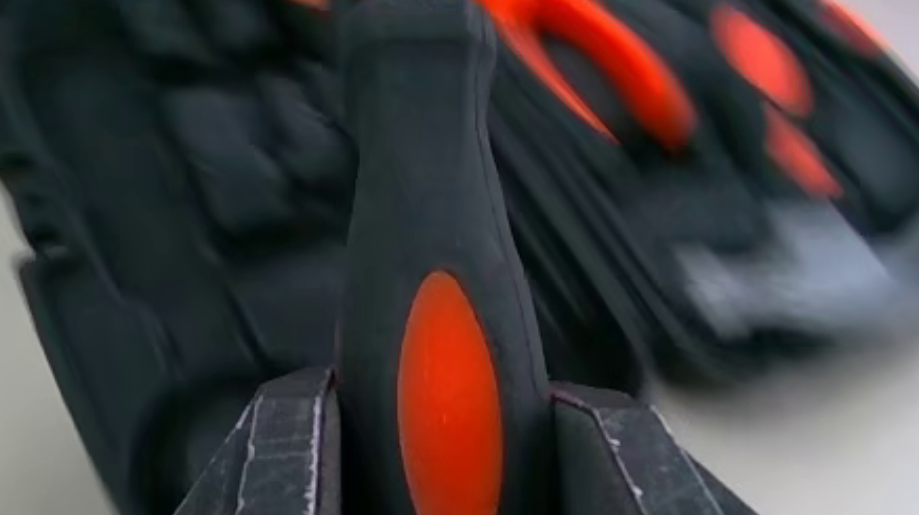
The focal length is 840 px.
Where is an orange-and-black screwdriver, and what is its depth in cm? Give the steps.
Location: (427, 345)
Opposite edges: (350, 261), (520, 261)
Size in the image = 520 - 350 = 170 px
Real size ~ 1.9 cm
Depth = focal length * real size / size in the image = 840 * 1.9 / 170 = 9.4 cm
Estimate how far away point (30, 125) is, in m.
0.245
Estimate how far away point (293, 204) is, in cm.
24.8
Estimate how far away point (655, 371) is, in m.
0.232
